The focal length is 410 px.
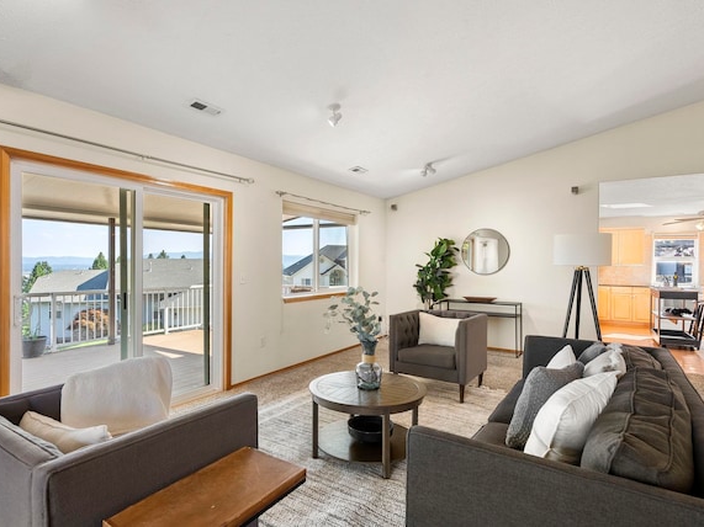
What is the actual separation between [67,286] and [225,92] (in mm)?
1795

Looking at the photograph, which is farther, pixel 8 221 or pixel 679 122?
pixel 679 122

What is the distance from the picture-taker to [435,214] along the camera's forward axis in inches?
246

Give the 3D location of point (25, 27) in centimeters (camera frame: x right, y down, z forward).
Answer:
(-162, -117, 198)

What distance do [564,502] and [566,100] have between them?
3.76 meters

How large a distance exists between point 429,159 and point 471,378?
2.64m

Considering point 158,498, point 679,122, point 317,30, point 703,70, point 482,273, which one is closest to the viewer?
point 158,498

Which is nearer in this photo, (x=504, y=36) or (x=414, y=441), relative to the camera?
(x=414, y=441)

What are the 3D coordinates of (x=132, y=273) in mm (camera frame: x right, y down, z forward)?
(-1770, 84, 3233)

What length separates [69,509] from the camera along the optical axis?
105cm

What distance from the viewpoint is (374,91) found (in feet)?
10.4

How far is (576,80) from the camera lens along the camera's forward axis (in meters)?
3.46

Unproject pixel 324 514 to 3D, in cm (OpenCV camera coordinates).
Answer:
(-14, 124, 201)

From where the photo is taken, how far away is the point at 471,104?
361 cm

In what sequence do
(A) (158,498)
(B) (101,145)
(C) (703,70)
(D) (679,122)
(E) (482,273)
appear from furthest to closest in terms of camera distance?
(E) (482,273) > (D) (679,122) > (C) (703,70) > (B) (101,145) > (A) (158,498)

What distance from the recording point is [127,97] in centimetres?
273

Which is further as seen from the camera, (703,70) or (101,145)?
(703,70)

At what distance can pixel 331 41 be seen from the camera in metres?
2.45

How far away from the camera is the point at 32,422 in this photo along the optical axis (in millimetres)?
1426

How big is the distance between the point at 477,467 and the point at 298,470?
0.57 meters

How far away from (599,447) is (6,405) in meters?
2.08

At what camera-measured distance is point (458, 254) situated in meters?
6.07

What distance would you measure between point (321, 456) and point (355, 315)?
918mm
